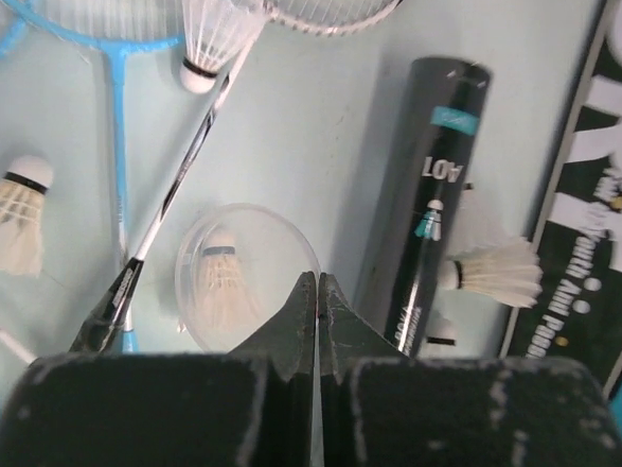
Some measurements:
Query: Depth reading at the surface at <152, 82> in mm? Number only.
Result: 315
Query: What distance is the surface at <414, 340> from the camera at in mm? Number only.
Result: 318
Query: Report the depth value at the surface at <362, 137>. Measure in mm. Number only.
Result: 357
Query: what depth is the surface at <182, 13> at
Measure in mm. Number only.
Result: 310
